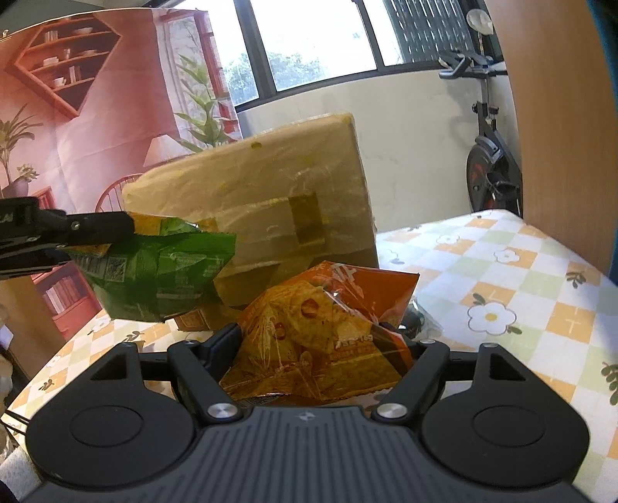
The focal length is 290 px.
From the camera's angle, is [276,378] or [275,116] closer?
[276,378]

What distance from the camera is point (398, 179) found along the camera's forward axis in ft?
5.363

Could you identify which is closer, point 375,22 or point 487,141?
point 487,141

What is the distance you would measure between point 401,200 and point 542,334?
157.6cm

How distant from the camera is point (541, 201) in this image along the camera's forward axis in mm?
402

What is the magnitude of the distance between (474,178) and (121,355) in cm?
165.9

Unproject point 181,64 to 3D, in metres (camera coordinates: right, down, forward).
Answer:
(-0.629, -0.965, 1.118)

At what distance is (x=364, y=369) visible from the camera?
10.7 centimetres

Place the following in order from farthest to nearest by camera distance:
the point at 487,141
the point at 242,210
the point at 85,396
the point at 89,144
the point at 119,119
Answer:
the point at 487,141 → the point at 119,119 → the point at 89,144 → the point at 242,210 → the point at 85,396

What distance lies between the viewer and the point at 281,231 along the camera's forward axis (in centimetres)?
29.8

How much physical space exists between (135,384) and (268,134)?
249 millimetres

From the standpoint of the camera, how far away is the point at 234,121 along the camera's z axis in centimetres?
142.2

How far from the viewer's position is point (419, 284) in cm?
35.7

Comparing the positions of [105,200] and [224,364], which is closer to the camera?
[224,364]

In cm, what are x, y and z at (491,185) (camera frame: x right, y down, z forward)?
(64.3, -24.5, 83.0)

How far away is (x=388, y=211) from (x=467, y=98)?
0.893 metres

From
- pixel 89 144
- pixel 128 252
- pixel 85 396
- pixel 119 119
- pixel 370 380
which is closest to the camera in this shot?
pixel 85 396

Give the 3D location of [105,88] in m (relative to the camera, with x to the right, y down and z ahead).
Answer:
(-0.857, -0.715, 0.845)

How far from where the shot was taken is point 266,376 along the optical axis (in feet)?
0.368

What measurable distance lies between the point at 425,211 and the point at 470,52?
1.016 m

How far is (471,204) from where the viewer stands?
5.174 feet

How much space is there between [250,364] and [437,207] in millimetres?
1793

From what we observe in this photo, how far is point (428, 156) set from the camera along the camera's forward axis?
5.061 feet
